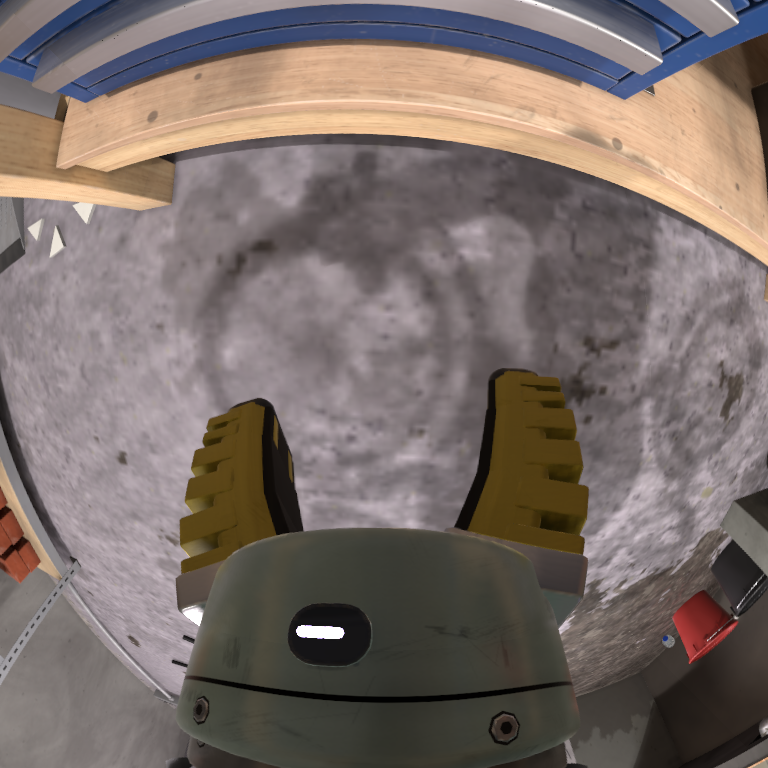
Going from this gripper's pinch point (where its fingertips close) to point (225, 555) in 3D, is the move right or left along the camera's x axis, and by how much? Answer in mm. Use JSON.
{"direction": "left", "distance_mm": 32}

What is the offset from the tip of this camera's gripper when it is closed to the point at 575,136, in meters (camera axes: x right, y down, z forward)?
(0.149, -0.209, 0.067)

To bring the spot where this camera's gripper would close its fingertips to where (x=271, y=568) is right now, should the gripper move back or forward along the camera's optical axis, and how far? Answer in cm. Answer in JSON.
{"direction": "back", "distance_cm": 7.7}

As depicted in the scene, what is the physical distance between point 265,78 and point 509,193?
369mm

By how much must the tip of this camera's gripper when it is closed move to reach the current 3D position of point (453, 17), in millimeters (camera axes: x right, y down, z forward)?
(46, -259, 9)

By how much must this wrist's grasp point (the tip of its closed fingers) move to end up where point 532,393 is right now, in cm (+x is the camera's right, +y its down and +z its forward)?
(4.5, -1.4, -2.3)

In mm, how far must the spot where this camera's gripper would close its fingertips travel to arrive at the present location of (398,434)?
425

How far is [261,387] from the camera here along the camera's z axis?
0.51 metres

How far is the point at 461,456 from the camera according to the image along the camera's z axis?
55.2 cm

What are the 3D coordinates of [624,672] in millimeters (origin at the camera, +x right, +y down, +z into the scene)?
(1413, 1695, 1107)

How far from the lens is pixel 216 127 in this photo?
0.21 meters

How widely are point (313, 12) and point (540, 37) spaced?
0.15 meters

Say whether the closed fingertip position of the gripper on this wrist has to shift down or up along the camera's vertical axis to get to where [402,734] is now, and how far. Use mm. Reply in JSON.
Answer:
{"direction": "down", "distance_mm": 16}

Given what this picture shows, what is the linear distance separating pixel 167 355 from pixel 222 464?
0.52 m

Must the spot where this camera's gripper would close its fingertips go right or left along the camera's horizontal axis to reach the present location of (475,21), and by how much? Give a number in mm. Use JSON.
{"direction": "right", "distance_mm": 61}

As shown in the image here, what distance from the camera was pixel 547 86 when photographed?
170mm

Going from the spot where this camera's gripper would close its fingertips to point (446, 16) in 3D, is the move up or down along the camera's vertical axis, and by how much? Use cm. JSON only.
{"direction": "up", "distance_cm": 25.9}

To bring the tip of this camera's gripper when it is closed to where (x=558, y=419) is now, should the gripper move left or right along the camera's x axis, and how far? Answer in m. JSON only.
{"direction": "right", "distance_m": 0.047}

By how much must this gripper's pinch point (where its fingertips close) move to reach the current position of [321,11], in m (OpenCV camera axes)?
(-0.041, -0.264, 0.006)

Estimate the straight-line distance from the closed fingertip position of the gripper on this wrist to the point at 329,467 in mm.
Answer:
466
